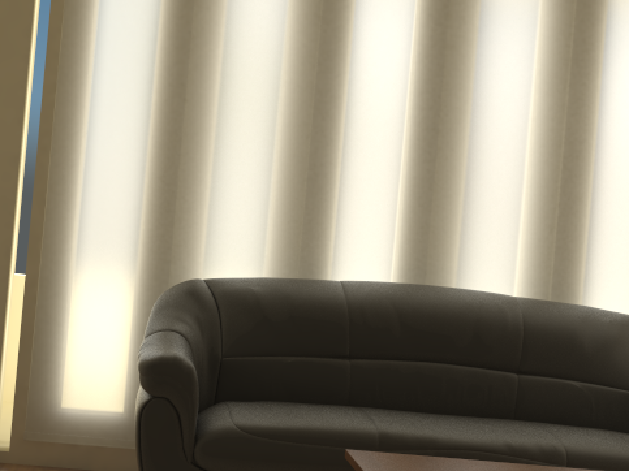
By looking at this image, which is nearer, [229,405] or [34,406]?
[229,405]

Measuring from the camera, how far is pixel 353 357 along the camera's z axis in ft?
15.1

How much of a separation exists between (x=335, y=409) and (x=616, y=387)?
4.02 ft

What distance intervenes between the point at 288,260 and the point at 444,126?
2.93 ft

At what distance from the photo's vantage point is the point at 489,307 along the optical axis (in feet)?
15.6

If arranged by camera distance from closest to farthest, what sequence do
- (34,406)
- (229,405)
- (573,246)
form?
(229,405)
(34,406)
(573,246)

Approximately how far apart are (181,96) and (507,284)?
1.62m

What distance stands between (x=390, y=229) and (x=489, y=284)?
19.4 inches

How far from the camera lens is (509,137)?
512cm

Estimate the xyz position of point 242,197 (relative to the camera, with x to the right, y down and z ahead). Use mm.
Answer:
(-308, -165, 4953)

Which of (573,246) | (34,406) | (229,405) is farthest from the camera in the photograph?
(573,246)

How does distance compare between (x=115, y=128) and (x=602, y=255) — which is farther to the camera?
(x=602, y=255)

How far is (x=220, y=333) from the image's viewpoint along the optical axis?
456 cm

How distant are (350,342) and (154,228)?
99cm

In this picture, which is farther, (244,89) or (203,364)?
(244,89)

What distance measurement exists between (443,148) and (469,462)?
1927 millimetres

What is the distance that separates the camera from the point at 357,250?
16.5 ft

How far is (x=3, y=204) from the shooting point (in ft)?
15.8

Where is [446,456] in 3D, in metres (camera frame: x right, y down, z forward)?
(0.44, 0.75, 4.02)

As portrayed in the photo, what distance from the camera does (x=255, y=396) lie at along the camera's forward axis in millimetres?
4525

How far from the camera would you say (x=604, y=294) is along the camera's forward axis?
5.19m

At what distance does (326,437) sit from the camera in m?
3.98

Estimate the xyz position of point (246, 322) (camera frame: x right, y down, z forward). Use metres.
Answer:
(-0.27, 0.34, 4.57)
